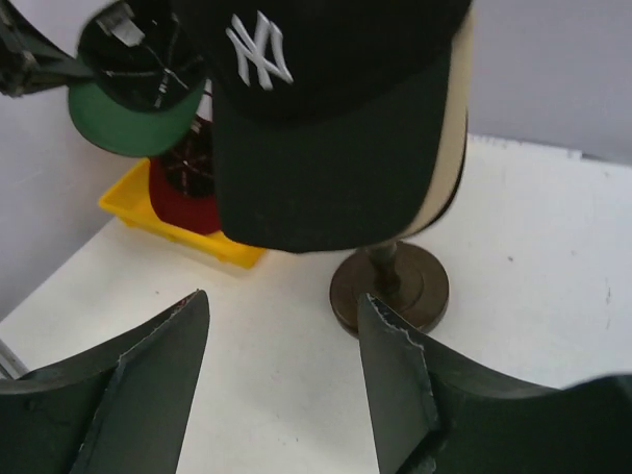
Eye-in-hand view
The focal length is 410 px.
What lateral offset separates the black hat near x=320, y=146 from the gripper's fingertips?
1.7 centimeters right.
how much further forward from the gripper tips to the black hat near x=320, y=146
10.8 centimeters.
